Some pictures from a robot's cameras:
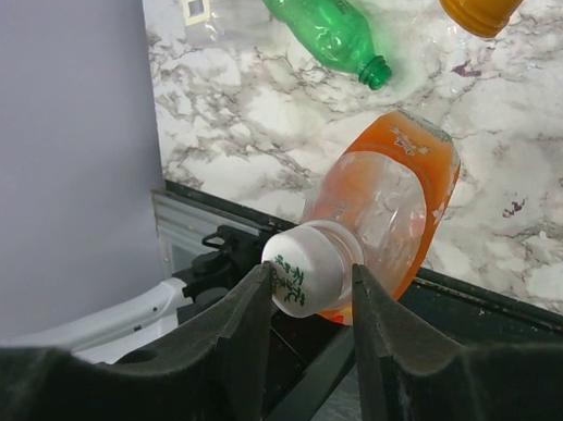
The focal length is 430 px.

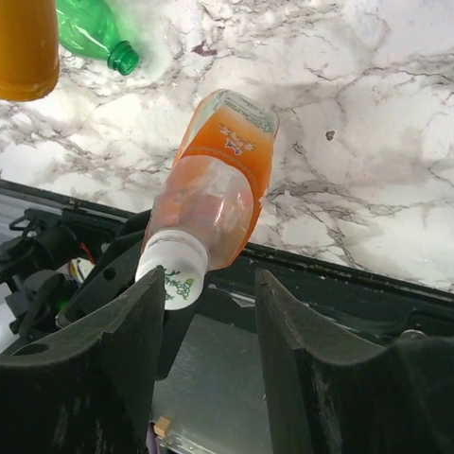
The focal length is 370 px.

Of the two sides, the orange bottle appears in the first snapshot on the right.
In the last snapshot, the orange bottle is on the left.
